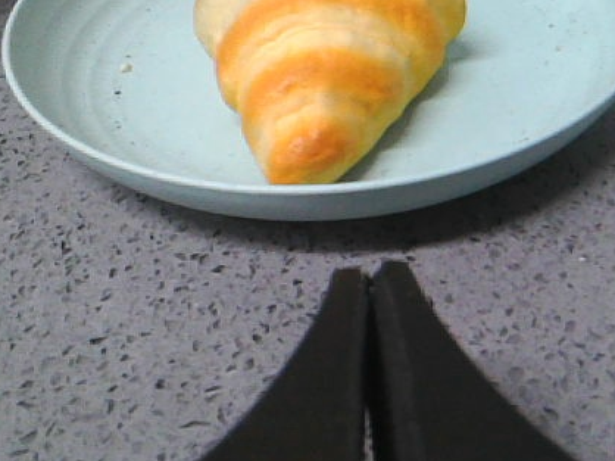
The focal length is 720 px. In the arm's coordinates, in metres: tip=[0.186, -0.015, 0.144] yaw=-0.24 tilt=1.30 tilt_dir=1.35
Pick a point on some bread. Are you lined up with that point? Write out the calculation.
Bread: pixel (327, 30)
Spot straight below the gripper: (393, 451)
Error right in the image: about -0.012 m
Error up in the image: about 0.096 m
Image right, in the arm's axes = (cos(yaw), sin(yaw)) = (cos(-0.24), sin(-0.24)) = (0.971, -0.238)
Image up, in the arm's axes = (-sin(yaw), cos(yaw)) = (0.238, 0.971)
Move = error right * image right + error up * image up = -0.012 * (0.971, -0.238) + 0.096 * (0.238, 0.971) = (0.011, 0.096) m
Target = tip + move = (0.186, -0.015) + (0.011, 0.096) = (0.197, 0.081) m
Length of the move = sqrt(0.011^2 + 0.096^2) = 0.097 m
Lined up (within 0.02 m)? 0.097 >= 0.02, so no
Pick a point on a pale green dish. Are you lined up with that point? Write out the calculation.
Pale green dish: pixel (548, 9)
Spot straight below the gripper: (393, 451)
Error right in the image: about 0.063 m
Error up in the image: about 0.159 m
Image right, in the arm's axes = (cos(yaw), sin(yaw)) = (cos(-0.24), sin(-0.24)) = (0.971, -0.238)
Image up, in the arm's axes = (-sin(yaw), cos(yaw)) = (0.238, 0.971)
Move = error right * image right + error up * image up = 0.063 * (0.971, -0.238) + 0.159 * (0.238, 0.971) = (0.099, 0.139) m
Target = tip + move = (0.186, -0.015) + (0.099, 0.139) = (0.285, 0.124) m
Length of the move = sqrt(0.099^2 + 0.139^2) = 0.171 m
Lined up (within 0.02 m)? 0.171 >= 0.02, so no
